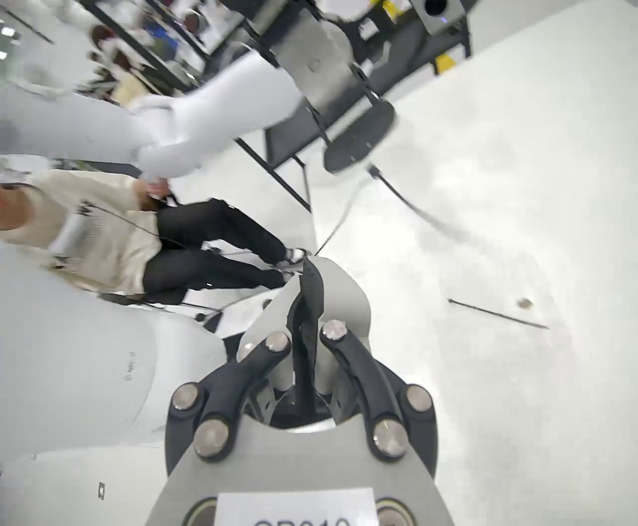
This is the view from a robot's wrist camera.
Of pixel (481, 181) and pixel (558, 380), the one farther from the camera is pixel (481, 181).
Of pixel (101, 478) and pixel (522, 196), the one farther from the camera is pixel (101, 478).
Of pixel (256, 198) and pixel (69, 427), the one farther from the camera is pixel (256, 198).
